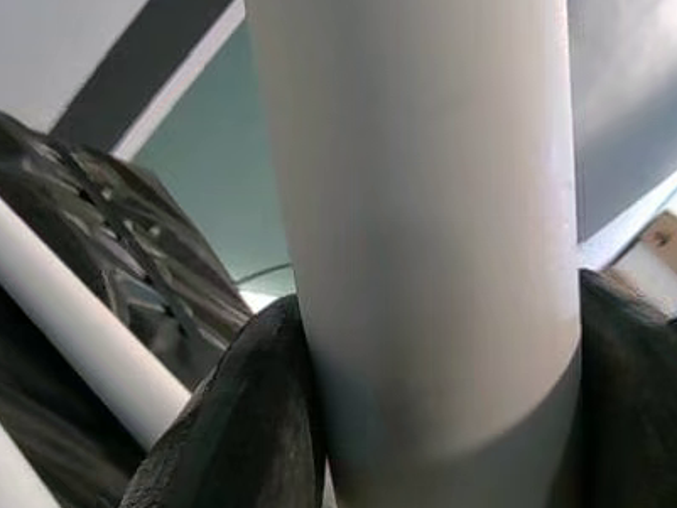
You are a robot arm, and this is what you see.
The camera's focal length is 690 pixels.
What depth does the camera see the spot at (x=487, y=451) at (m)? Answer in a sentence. In this image, the depth of the spot at (x=487, y=451) is roughly 0.073 m.
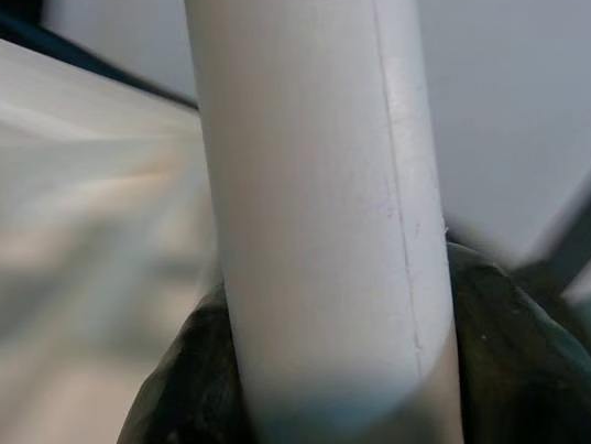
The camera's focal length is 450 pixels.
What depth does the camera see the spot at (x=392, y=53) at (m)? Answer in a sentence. In this image, the depth of the spot at (x=392, y=53) is roughly 0.060 m.
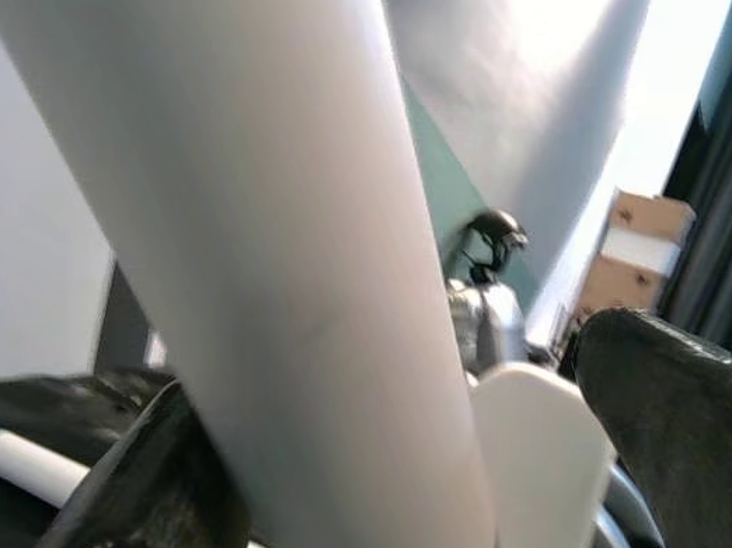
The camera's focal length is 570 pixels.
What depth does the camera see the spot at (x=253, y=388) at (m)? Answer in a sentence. In this image, the depth of the spot at (x=253, y=388) is roughly 0.061 m.
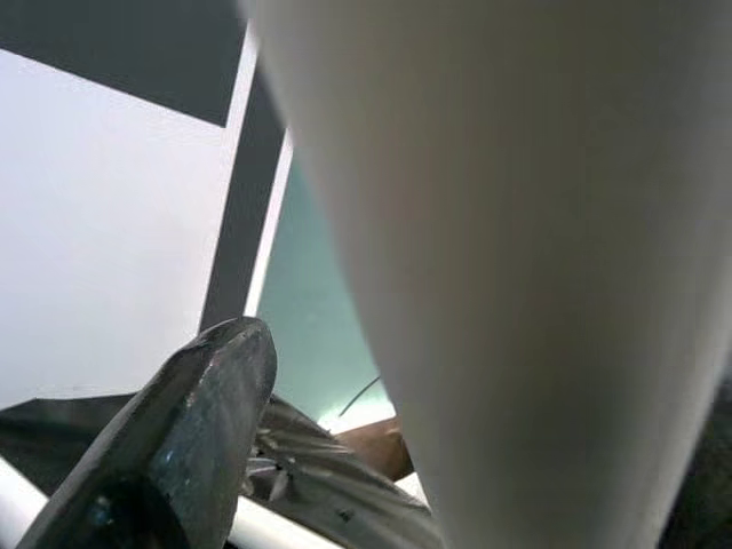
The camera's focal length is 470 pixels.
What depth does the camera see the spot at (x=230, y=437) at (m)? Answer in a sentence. In this image, the depth of the spot at (x=230, y=437) is roughly 0.078 m.
